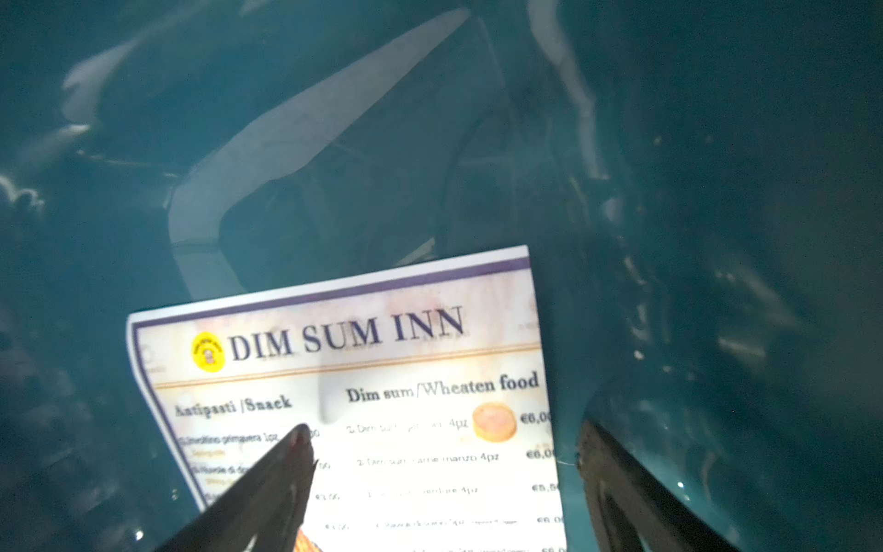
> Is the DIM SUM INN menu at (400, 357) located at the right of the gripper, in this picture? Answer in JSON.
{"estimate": false}
